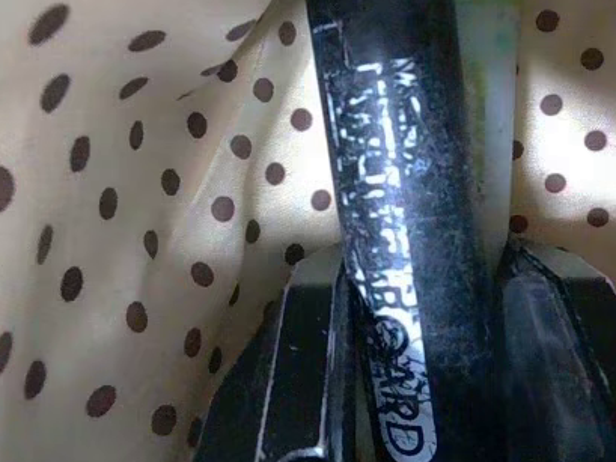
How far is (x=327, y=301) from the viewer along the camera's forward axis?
76 millimetres

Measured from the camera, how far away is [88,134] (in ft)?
0.250

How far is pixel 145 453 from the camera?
3.66 inches

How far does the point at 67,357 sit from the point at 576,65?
0.301ft

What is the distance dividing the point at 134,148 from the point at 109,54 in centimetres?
1.9

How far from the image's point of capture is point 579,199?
0.334ft

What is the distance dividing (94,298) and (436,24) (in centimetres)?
5.8

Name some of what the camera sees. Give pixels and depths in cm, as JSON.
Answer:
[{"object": "dark marker", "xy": [393, 191], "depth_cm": 7.9}]

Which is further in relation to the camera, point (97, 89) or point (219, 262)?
point (219, 262)

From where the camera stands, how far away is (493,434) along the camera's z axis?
84 millimetres

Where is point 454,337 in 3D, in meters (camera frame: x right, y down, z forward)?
(0.020, 0.015, 0.082)

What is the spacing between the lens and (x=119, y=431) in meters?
0.087

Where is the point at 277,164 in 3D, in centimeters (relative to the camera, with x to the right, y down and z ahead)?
(-0.5, -1.1, 10.1)

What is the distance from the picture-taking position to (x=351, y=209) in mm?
83

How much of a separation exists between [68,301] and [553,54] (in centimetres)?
8.6

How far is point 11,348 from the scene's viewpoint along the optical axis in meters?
0.069
